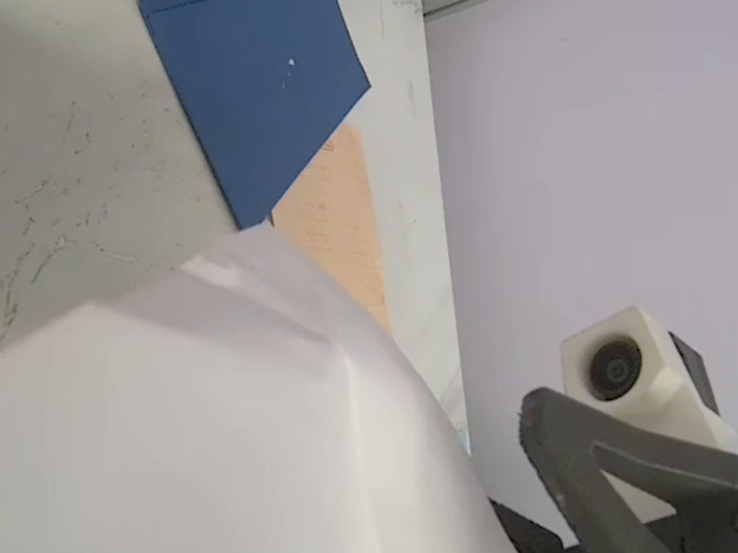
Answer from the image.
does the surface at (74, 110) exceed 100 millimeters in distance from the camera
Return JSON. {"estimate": true}
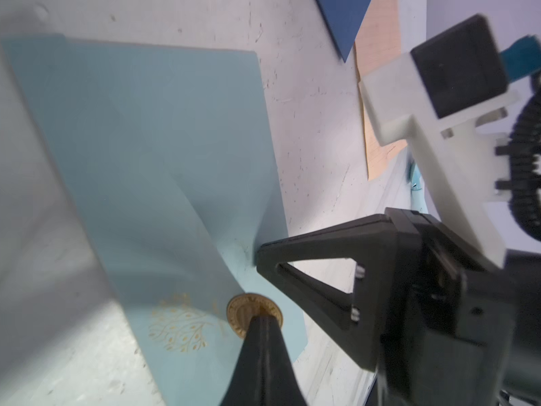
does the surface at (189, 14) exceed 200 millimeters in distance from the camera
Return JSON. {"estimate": false}
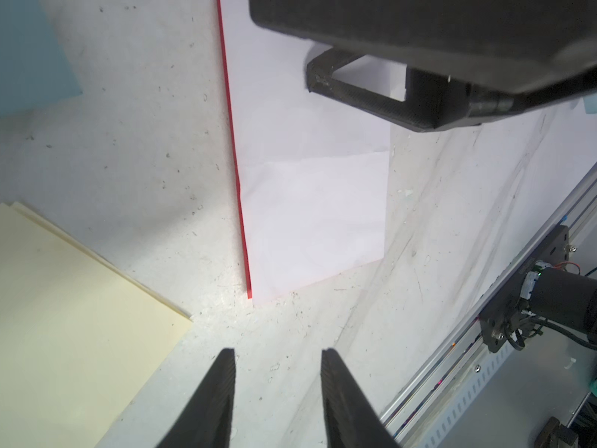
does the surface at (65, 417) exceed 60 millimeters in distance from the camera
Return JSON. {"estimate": true}
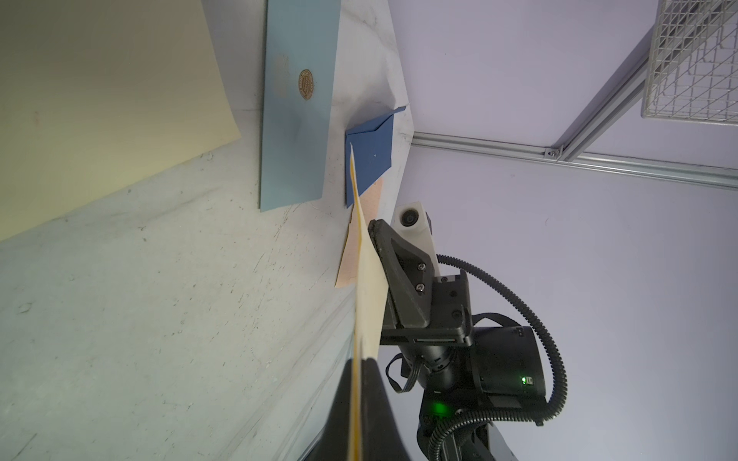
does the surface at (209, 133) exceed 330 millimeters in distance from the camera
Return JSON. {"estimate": false}
